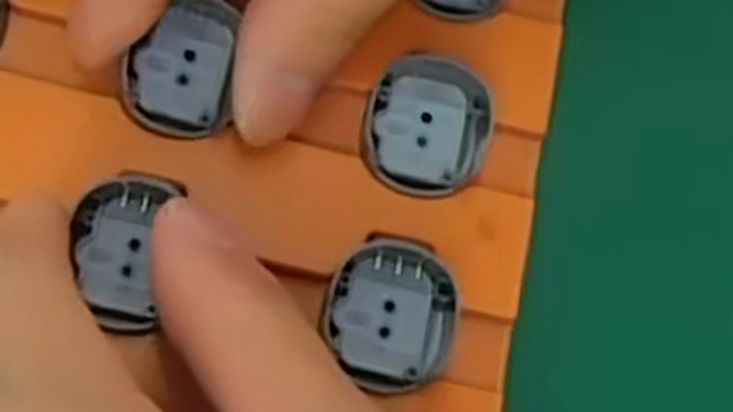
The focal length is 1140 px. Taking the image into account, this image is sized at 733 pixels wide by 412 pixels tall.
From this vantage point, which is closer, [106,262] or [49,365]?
[49,365]

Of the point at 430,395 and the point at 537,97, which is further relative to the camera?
the point at 537,97

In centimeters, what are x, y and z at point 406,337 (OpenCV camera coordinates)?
(0.8, 2.5, 22.3)

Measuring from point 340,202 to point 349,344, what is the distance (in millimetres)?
29

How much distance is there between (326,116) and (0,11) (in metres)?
0.070

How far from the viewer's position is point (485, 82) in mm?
242

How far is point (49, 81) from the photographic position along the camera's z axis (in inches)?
8.95

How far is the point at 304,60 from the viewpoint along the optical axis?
0.215 meters

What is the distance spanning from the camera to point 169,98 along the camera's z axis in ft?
0.747

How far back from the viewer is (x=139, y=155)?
0.742 feet

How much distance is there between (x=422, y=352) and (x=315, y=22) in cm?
6.7

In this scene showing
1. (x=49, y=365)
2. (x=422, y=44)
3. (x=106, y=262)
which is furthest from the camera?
(x=422, y=44)

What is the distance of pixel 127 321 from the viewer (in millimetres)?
213

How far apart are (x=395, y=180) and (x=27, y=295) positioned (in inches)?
3.54

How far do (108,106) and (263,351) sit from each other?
7.6 centimetres

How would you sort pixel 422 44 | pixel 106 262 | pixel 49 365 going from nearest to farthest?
pixel 49 365, pixel 106 262, pixel 422 44

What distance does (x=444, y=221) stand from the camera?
0.758 ft

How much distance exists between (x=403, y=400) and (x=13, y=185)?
8.6 centimetres

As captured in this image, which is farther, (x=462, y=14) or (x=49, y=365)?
(x=462, y=14)

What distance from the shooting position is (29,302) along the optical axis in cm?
16.3

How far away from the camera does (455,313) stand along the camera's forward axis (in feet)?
0.743

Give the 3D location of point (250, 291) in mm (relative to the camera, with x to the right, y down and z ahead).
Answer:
(-19, 14, 184)

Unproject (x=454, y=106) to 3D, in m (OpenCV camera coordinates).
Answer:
(0.018, -0.021, 0.239)
